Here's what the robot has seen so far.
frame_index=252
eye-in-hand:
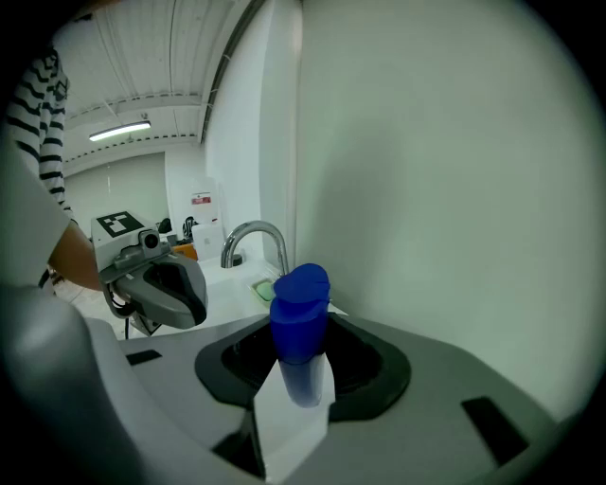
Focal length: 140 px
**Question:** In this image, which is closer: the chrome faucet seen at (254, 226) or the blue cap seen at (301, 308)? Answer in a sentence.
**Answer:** Of the chrome faucet seen at (254, 226) and the blue cap seen at (301, 308), the camera is closer to the blue cap.

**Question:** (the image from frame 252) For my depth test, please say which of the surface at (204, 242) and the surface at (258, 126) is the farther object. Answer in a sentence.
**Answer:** Ranking the surface at (204, 242) and the surface at (258, 126) by depth, the farther comes out as the surface at (204, 242).

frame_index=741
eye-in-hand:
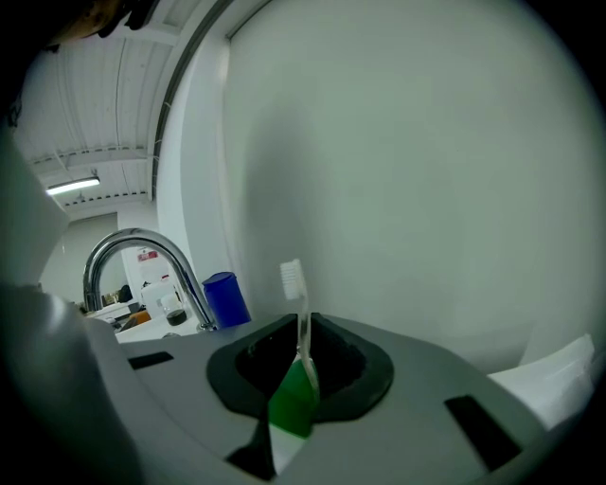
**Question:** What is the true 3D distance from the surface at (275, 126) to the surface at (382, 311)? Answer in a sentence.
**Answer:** The surface at (275, 126) and the surface at (382, 311) sit about 19.3 in from each other.

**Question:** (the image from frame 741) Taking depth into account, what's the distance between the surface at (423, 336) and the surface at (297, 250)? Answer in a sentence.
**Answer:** Measured in 3D, the distance from the surface at (423, 336) to the surface at (297, 250) is 12.6 in.

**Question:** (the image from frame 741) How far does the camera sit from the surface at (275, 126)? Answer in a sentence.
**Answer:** The estimated depth of the surface at (275, 126) from the camera is 12.1 in.

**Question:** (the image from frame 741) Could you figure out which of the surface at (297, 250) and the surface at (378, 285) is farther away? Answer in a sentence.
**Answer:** Comparing the surface at (378, 285) and the surface at (297, 250), the more distant object is the surface at (297, 250).

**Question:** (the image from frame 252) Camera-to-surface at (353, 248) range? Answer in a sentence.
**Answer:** The surface at (353, 248) appears at a camera distance of 17.3 in.

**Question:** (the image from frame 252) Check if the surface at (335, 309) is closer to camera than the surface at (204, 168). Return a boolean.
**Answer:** True

